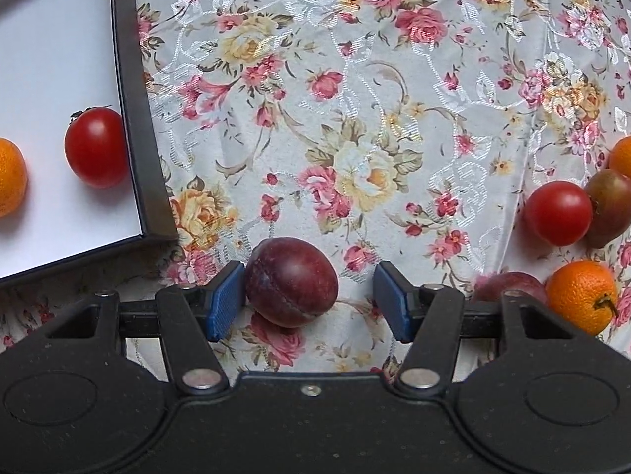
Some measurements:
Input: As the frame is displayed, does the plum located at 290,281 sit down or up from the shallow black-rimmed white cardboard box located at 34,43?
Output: Down
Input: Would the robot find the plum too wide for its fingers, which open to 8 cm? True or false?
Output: False
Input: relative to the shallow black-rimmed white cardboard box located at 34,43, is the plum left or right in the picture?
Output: Right
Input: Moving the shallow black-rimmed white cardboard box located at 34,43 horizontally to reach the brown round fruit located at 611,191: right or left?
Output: Right
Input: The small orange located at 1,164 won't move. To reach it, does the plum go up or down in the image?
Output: Up
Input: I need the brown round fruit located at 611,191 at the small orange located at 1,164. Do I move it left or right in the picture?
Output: Left
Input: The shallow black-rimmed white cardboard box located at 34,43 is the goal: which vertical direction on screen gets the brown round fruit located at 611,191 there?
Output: Up
